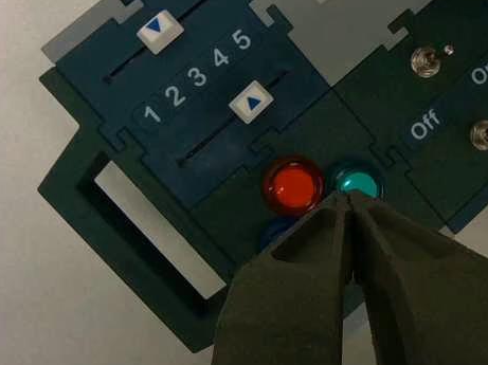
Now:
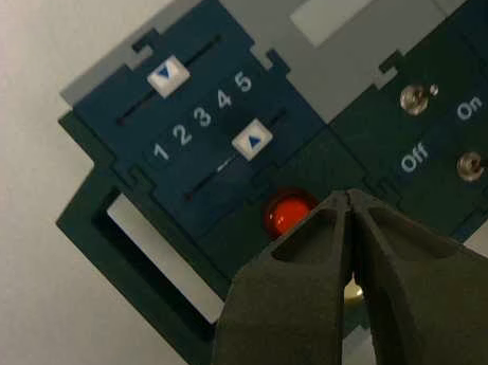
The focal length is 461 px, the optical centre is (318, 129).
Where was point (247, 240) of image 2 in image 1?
[244, 211]
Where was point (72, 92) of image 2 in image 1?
[55, 48]
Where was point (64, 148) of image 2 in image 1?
[47, 111]
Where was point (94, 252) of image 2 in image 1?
[80, 221]
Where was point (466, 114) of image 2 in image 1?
[481, 79]
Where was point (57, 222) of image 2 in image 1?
[39, 188]
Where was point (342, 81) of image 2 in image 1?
[348, 41]
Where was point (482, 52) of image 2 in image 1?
out of view
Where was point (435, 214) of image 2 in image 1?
[446, 185]
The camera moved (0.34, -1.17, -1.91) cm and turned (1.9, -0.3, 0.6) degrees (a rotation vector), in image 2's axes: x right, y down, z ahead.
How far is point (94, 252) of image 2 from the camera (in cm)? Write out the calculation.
In image 1: (80, 221)
Lens distortion: small
With the camera's turn undone = (80, 221) rotated by (-1.9, 0.3, -0.6) degrees = (82, 239)
Shift in y = 239 − 252 = -13 px
Pixels from centre = 239 − 129 = 110 px
Depth = (focal length × move down − pixels from centre × move ahead) / shift = (461 × (-1.17) − 110 × (-1.91)) / (-13) = (-539.37 − (-210.1)) / (-13) = -329.27 / (-13) = 25.3 cm
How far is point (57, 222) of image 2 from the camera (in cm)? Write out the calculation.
In image 1: (39, 188)
Lens distortion: small
With the camera's turn undone = (39, 188) rotated by (-1.9, 0.3, -0.6) degrees = (42, 206)
Shift in y = 206 − 222 = -16 px
Pixels from centre = 206 − 129 = 77 px
Depth = (focal length × move down − pixels from centre × move ahead) / shift = (461 × (-1.17) − 77 × (-1.91)) / (-16) = (-539.37 − (-147.07)) / (-16) = -392.3 / (-16) = 24.5 cm
